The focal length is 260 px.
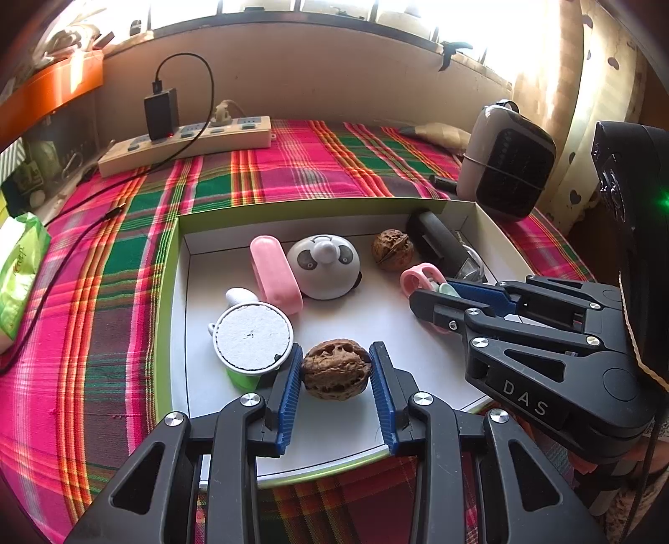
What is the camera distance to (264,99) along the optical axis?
1.204ft

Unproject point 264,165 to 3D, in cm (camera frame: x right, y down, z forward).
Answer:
(-7.7, -13.2, 25.7)

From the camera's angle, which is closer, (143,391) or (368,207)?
(143,391)

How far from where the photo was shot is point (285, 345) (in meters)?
0.099

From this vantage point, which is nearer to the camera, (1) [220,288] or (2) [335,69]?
(1) [220,288]

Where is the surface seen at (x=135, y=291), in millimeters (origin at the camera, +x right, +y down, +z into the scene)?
(-135, 4, 137)

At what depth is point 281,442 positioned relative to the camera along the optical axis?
0.066 meters

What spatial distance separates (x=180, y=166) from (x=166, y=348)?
0.254m

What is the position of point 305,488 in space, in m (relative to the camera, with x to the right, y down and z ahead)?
(-0.013, 0.092, 0.090)

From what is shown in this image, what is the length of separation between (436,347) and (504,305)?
0.162 ft

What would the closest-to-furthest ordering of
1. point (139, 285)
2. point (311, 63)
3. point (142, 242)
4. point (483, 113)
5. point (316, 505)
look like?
point (316, 505) → point (139, 285) → point (142, 242) → point (483, 113) → point (311, 63)

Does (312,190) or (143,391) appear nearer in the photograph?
(143,391)

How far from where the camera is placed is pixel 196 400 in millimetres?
105

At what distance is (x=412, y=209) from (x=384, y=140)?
0.266 meters

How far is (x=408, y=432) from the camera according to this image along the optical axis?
0.067 m

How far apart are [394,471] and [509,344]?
80 millimetres

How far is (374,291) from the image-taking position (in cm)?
16.6

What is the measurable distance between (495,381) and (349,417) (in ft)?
0.230

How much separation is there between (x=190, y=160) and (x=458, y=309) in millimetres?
325

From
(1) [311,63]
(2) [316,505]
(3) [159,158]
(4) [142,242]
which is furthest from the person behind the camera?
(1) [311,63]

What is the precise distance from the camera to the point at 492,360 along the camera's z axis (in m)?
0.077

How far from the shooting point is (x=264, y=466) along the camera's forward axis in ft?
0.302

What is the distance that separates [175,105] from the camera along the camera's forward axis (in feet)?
0.779
